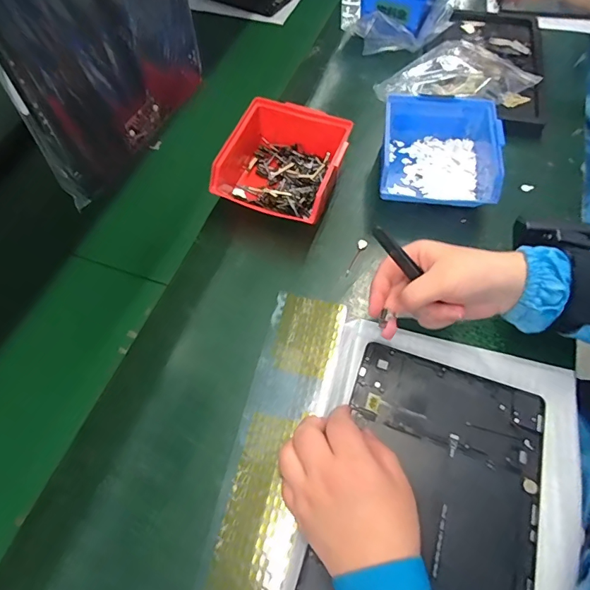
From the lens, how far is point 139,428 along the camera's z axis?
14.87 inches

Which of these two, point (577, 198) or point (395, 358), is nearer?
point (395, 358)

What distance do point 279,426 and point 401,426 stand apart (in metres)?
0.10

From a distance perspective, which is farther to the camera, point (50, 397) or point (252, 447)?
point (50, 397)

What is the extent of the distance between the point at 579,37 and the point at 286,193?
539 mm

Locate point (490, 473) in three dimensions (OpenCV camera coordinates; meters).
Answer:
(0.154, 0.141, 0.358)

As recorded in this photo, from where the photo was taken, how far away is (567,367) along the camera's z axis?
1.310 ft

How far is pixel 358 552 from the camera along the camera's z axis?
0.29m

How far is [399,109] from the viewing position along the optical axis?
0.51m

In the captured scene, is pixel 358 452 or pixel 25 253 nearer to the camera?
pixel 358 452

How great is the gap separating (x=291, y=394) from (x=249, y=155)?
297mm

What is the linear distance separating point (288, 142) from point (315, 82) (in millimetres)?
144

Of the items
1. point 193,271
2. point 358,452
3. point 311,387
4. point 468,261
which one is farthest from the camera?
point 193,271

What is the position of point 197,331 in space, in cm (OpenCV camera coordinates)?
(-9.4, 3.4, 41.7)

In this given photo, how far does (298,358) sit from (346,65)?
0.48 m

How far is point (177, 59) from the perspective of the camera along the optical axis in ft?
1.10

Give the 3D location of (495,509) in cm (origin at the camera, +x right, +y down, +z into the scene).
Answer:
(15.3, 16.3, 34.7)

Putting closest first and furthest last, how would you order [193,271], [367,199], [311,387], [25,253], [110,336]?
[311,387] < [193,271] < [367,199] < [110,336] < [25,253]

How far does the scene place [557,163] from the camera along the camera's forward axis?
52.2 cm

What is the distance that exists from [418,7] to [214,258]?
0.48 meters

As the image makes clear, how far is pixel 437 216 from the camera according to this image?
0.49 metres

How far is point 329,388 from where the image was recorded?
1.301 feet

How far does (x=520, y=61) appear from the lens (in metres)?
0.59
